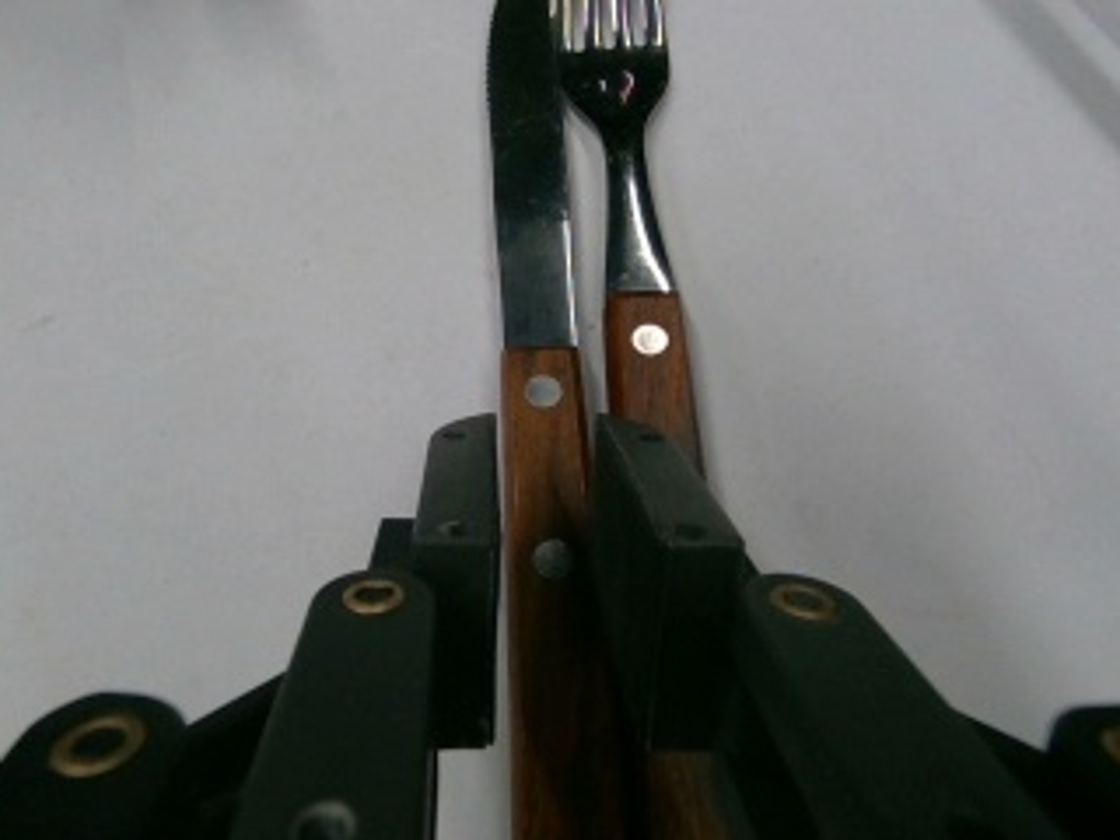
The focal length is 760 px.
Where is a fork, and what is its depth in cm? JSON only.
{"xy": [610, 82], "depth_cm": 15.5}
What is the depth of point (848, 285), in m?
0.135
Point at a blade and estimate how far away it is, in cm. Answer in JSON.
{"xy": [533, 232], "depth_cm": 14.1}
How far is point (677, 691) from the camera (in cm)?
7.3
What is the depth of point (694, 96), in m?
0.156
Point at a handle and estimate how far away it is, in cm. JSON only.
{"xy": [575, 782], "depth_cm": 8.3}
